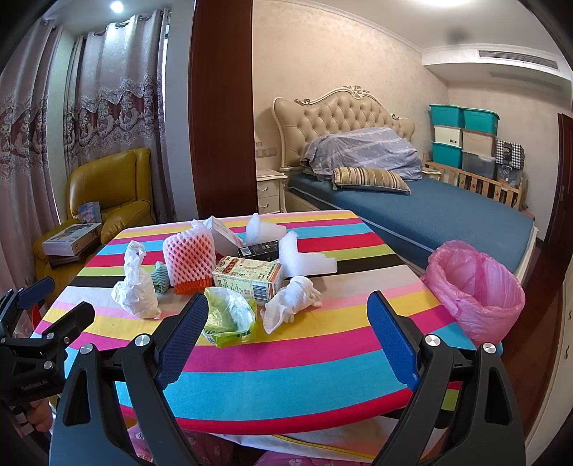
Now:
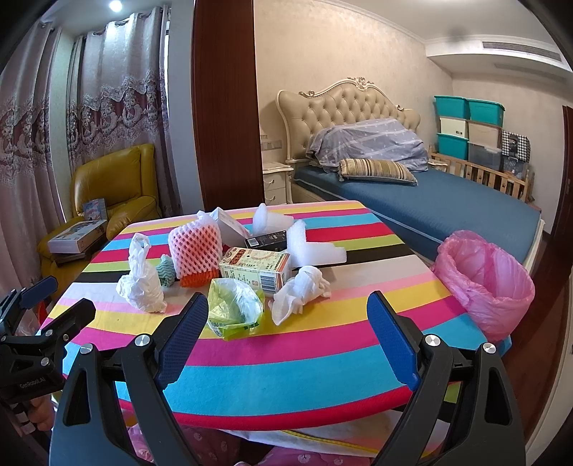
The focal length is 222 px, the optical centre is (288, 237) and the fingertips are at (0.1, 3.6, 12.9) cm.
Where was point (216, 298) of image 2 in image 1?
[210, 307]
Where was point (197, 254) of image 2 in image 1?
[191, 262]
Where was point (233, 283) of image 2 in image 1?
[226, 292]
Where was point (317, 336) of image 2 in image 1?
[309, 344]
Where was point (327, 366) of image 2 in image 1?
[319, 373]
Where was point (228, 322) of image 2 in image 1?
[221, 330]
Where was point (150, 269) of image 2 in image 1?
[146, 276]
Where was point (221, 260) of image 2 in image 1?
[214, 269]
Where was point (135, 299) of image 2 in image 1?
[130, 305]
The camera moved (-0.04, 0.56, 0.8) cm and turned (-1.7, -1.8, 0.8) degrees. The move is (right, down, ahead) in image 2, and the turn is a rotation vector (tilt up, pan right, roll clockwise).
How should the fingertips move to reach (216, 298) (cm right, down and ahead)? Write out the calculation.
Match in image 1: (210, 307)
Lens distortion: small
With the camera's turn undone = (210, 307) rotated by (1.7, 1.8, -0.8) degrees = (219, 300)
Parallax in x = 219 - 216 = 3 px, too small to triangulate
Depth by eye ~ 25.2 cm
Right of the camera ~ -8.7 cm
Down from the camera ~ 7.5 cm
Offset = (right, down, depth) - fingertips = (-8.7, 7.5, 25.2) - (0.1, 3.6, 12.9) = (-8.8, 3.9, 12.3) cm
If I closed now, would that point be between the fingertips? no
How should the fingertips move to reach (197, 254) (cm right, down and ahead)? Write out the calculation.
Match in image 1: (191, 262)
Lens distortion: small
With the camera's turn undone = (191, 262) rotated by (1.7, 1.8, -0.8) degrees = (200, 256)
Parallax in x = 200 - 197 = 3 px, too small to triangulate
Depth by eye ~ 33.3 cm
Right of the camera ~ -14.4 cm
Down from the camera ~ 2.7 cm
Offset = (right, down, depth) - fingertips = (-14.4, 2.7, 33.3) - (0.1, 3.6, 12.9) = (-14.5, -0.9, 20.4) cm
If I closed now, would that point be between the fingertips? no
